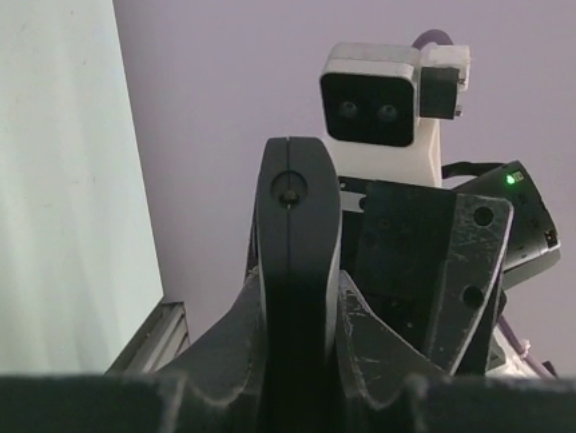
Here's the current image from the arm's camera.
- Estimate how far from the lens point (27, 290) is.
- Approx. 375 millimetres
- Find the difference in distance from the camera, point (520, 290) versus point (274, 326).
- Approx. 700 millimetres
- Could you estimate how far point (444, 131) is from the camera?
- Approx. 741 millimetres
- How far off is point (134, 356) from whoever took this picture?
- Approx. 603 millimetres
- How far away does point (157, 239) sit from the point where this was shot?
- Approx. 772 millimetres
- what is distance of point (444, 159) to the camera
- Approx. 748 millimetres
